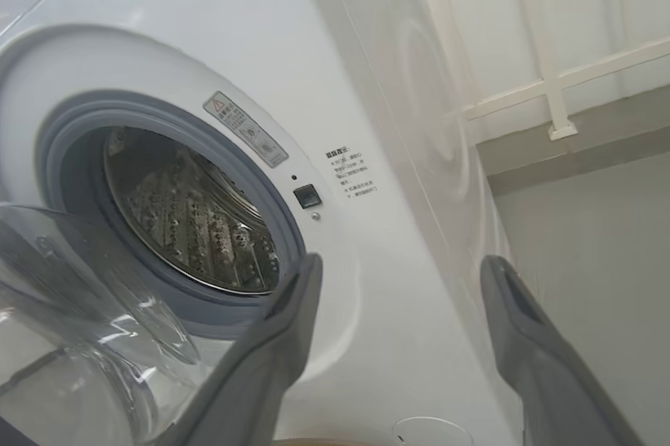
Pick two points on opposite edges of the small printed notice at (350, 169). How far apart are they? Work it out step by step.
True span ≈ 4.5 cm
Endpoints: (341, 147), (362, 196)
Span in the image = √((362 − 341)² + (196 − 147)²) = 53 px
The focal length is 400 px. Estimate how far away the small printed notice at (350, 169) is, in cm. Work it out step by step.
Depth = focal length × true span / span in the image = 400 × 4.5 / 53 = 34.0 cm
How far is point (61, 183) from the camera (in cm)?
45.1
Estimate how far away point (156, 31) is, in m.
0.31
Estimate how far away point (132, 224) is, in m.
0.58
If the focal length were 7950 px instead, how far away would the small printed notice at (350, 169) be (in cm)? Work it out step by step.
Depth = focal length × true span / span in the image = 7950 × 4.5 / 53 = 675.0 cm
